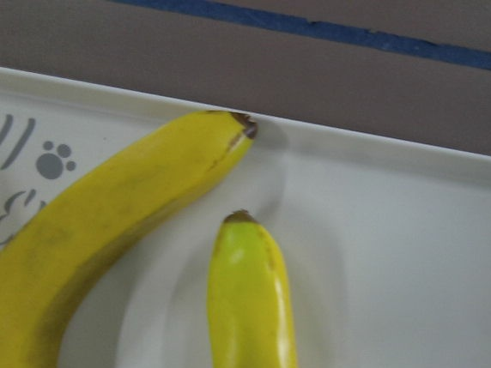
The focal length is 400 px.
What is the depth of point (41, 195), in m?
0.197
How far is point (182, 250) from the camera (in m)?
0.193
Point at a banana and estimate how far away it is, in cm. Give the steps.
Pixel: (251, 321)
Edge pixels: (207, 315), (291, 309)
Span in pixels = √((291 - 207)² + (315 - 309)²) = 84 px
Actual span ≈ 3.4 cm
Depth = focal length · actual span / span in pixels = 400 · 3.4 / 84 = 16.2 cm
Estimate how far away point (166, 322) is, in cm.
18.8
